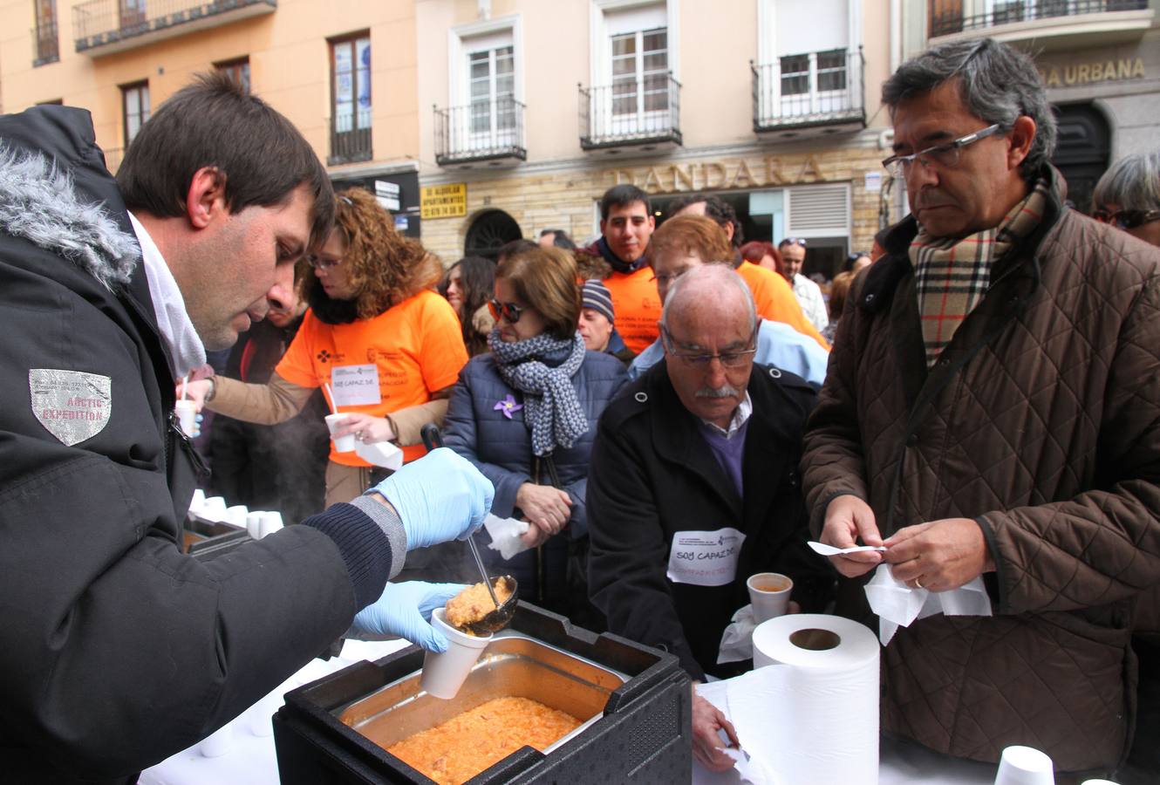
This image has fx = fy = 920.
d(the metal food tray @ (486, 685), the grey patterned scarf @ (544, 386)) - 91 cm
